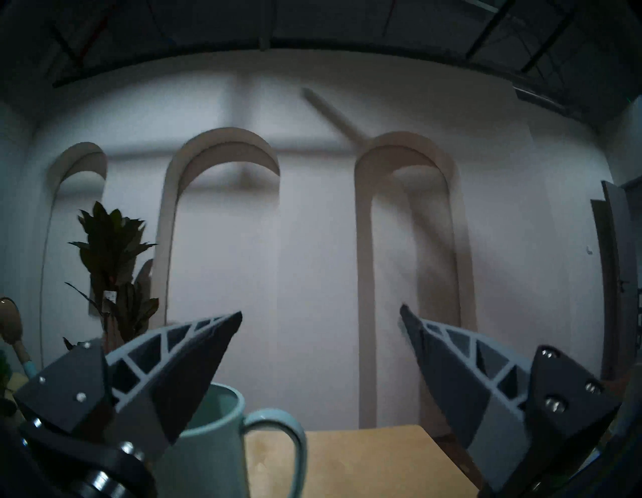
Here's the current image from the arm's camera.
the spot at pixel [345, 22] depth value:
115.1 in
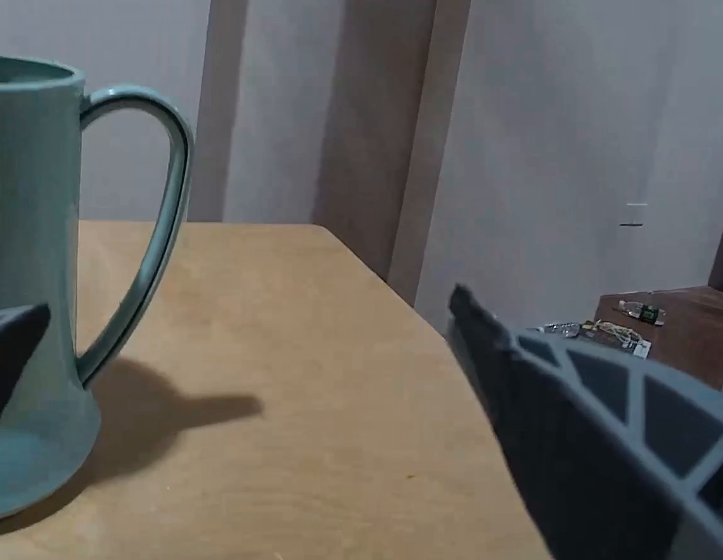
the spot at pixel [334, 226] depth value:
82.8 in
